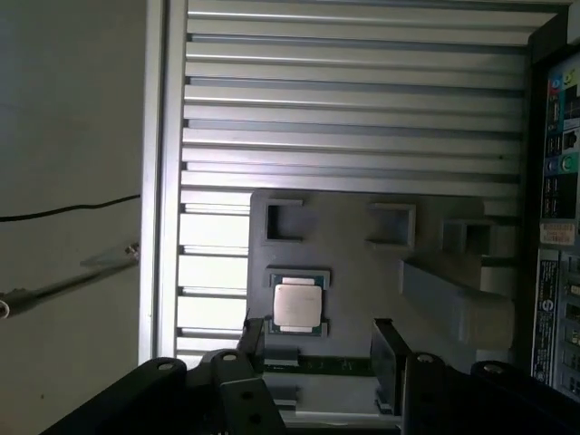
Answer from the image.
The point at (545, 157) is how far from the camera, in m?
Approximately 0.312 m
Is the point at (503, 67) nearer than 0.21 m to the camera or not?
No
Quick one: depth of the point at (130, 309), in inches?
Approximately 46.0 in
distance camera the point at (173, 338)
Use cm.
Approximately 34.2 cm
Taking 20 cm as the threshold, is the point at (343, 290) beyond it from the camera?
Yes
